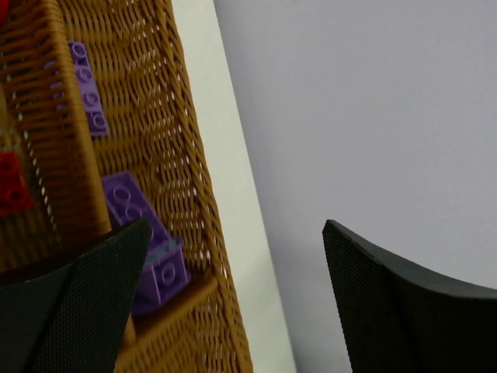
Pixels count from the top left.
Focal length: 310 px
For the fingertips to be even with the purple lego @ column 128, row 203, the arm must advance 45 mm.
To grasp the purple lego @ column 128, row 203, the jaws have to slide left.
